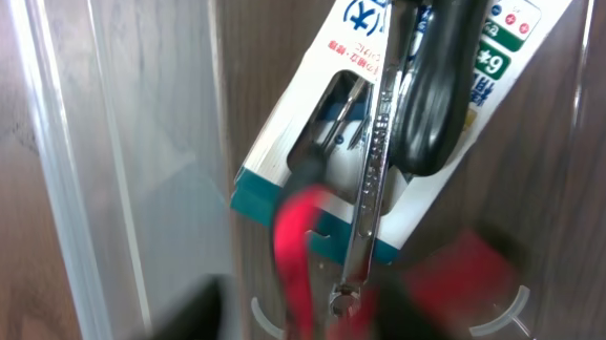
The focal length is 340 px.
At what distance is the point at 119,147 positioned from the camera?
6.22 inches

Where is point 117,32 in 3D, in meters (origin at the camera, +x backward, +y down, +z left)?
(-0.146, -0.060, 0.081)

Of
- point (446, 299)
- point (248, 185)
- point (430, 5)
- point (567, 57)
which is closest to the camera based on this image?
point (430, 5)

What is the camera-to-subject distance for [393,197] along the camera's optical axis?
5.25 inches

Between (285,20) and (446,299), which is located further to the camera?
(446,299)

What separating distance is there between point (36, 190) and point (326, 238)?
0.14m

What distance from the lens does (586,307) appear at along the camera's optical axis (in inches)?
7.48

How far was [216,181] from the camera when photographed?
16.4cm

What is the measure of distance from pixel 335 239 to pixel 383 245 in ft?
0.06

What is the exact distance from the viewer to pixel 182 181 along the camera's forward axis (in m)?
0.16

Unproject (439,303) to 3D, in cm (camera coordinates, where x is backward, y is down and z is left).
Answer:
(-18.4, 7.2, -7.4)

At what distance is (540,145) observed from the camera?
0.548ft

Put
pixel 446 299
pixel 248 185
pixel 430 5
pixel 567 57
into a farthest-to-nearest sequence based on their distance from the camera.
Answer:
pixel 446 299, pixel 567 57, pixel 248 185, pixel 430 5

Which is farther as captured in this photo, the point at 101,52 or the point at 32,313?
the point at 32,313

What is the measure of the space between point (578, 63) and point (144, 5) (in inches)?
7.67

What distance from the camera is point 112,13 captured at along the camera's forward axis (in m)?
0.14

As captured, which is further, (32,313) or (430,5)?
(32,313)

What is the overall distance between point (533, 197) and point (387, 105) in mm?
106

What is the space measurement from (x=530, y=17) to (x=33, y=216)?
0.23 metres

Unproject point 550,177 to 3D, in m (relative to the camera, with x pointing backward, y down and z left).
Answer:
(-0.171, 0.004, -0.123)

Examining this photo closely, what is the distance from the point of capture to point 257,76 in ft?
0.50

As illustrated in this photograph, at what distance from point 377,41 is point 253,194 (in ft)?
0.24

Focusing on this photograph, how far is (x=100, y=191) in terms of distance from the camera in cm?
16.2
